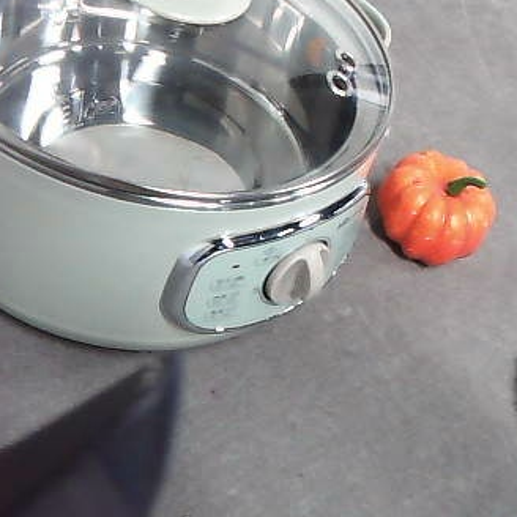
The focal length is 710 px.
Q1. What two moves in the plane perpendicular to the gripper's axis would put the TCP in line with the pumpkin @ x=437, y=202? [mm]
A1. right: 58 and down: 83

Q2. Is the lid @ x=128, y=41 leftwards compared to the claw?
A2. Yes

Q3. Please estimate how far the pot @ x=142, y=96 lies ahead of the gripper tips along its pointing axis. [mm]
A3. 359

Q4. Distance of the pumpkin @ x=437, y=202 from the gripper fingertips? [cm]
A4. 36.2

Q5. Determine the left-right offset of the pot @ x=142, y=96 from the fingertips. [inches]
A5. left: 5.4

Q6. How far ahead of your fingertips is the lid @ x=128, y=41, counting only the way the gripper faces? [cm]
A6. 33.8

